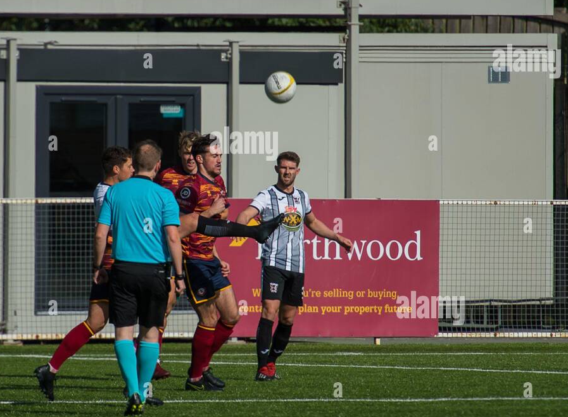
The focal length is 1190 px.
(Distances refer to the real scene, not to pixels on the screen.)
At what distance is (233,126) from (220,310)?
5953 millimetres

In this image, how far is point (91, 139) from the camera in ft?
51.7

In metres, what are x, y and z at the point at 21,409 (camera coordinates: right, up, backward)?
(-1.98, -1.51, -8.96)

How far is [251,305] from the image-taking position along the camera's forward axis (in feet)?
47.5

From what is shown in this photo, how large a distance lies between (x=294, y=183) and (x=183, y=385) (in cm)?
612

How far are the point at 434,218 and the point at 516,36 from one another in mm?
3204

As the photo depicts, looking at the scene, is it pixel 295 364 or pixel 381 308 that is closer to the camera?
pixel 295 364

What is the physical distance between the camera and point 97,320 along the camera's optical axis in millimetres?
9579

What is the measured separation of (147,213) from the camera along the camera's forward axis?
842cm

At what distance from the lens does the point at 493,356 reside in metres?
13.3

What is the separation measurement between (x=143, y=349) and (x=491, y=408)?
2572mm

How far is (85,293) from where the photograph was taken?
14876 mm

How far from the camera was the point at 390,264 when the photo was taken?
14.6 m

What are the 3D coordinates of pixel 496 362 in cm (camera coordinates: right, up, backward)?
(220, -160, -1249)

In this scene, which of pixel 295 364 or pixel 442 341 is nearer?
pixel 295 364

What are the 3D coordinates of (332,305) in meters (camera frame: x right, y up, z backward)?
(0.59, -1.18, -14.52)

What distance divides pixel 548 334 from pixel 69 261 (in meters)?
6.07

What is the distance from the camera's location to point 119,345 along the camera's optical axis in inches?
329

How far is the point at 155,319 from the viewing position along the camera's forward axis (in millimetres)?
8430

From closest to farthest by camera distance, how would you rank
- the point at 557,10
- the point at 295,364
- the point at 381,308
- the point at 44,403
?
the point at 44,403 → the point at 295,364 → the point at 381,308 → the point at 557,10

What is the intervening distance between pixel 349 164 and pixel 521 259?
8.58 ft

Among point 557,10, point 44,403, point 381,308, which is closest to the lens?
point 44,403
